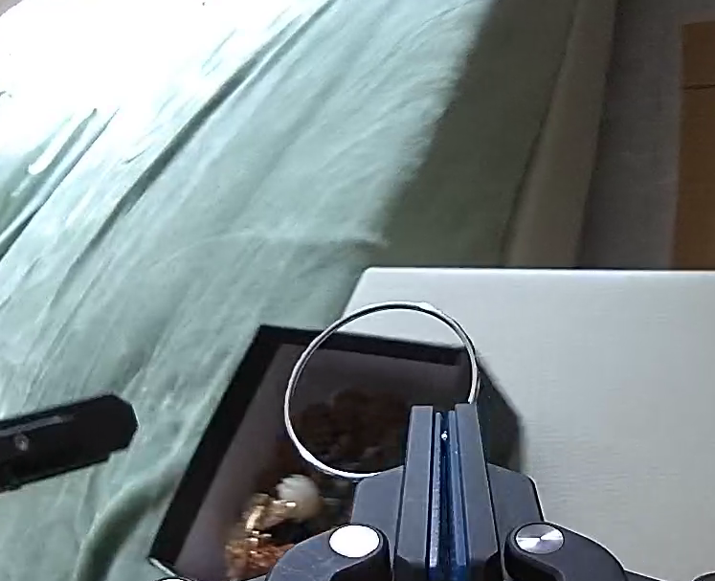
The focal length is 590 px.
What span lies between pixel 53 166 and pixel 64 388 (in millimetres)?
582

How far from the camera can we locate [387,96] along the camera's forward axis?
17.77 inches

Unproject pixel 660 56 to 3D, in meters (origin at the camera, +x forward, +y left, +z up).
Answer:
(0.950, -0.563, 0.445)

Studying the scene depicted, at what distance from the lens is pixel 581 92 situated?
70.3 cm

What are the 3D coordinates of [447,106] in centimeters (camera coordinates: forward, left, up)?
(42.5, -6.5, 13.8)

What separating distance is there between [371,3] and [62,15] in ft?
2.79

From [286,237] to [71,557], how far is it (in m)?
0.25

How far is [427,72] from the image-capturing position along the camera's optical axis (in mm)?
450

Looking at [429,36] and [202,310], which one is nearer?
[202,310]

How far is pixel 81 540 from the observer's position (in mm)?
316

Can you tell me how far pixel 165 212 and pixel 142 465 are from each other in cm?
26.8

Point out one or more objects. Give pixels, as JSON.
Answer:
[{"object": "silver hoop", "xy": [382, 391]}]

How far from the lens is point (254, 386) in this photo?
0.24 m

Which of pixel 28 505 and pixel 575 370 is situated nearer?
pixel 575 370

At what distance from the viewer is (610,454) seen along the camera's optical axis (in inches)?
7.67

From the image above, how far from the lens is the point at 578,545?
0.08m

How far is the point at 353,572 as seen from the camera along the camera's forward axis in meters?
0.08

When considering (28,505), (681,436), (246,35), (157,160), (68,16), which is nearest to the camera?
(681,436)
